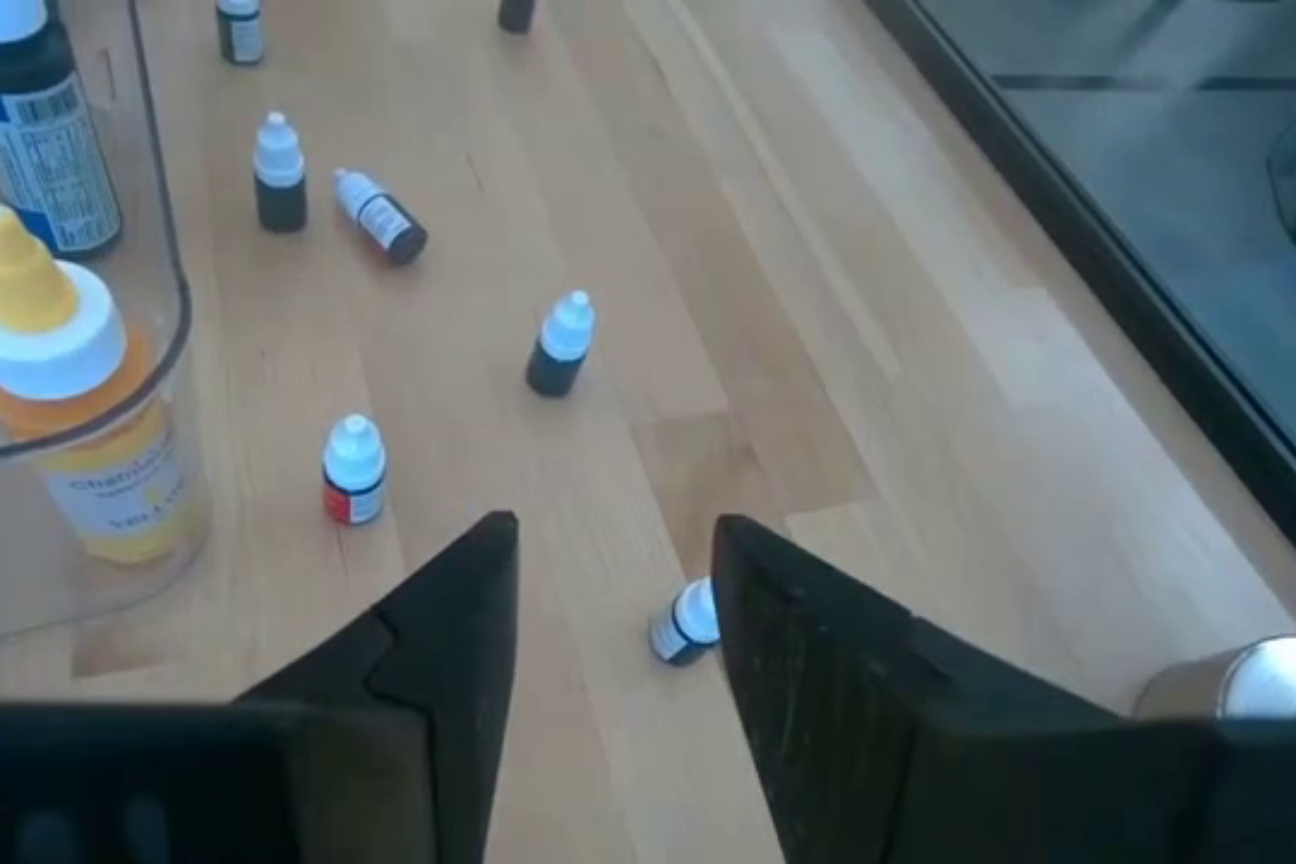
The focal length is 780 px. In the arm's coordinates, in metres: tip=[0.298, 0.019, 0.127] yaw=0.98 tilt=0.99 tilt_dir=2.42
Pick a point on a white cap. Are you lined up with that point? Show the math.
White cap: pixel (351, 471)
Spot straight below the gripper: (492, 775)
Error right in the image ≈ -0.049 m
Error up in the image ≈ 0.073 m
Image right, in the arm's axes = (cos(yaw), sin(yaw)) = (cos(0.98), sin(0.98)) = (0.557, 0.830)
Image up, in the arm's axes = (-sin(yaw), cos(yaw)) = (-0.830, 0.557)
Move = error right × image right + error up × image up = -0.049 × (0.557, 0.830) + 0.073 × (-0.830, 0.557) = (-0.088, 0.000) m
Goal = tip + move = (0.298, 0.019) + (-0.088, 0.000) = (0.210, 0.019) m
Length of the move = √((-0.088)² + 0.000²) = 0.088 m
Lined up (within 0.02 m)? 0.088 ≥ 0.02, so no
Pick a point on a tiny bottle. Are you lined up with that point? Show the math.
Tiny bottle: pixel (685, 622)
Spot straight below the gripper: (492, 775)
Error right in the image ≈ 0.054 m
Error up in the image ≈ 0.040 m
Image right, in the arm's axes = (cos(yaw), sin(yaw)) = (cos(0.98), sin(0.98)) = (0.557, 0.830)
Image up, in the arm's axes = (-sin(yaw), cos(yaw)) = (-0.830, 0.557)
Move = error right × image right + error up × image up = 0.054 × (0.557, 0.830) + 0.040 × (-0.830, 0.557) = (-0.003, 0.067) m
Goal = tip + move = (0.298, 0.019) + (-0.003, 0.067) = (0.295, 0.086) m
Length of the move = √((-0.003)² + 0.067²) = 0.067 m
Lined up (within 0.02 m)? 0.067 ≥ 0.02, so no
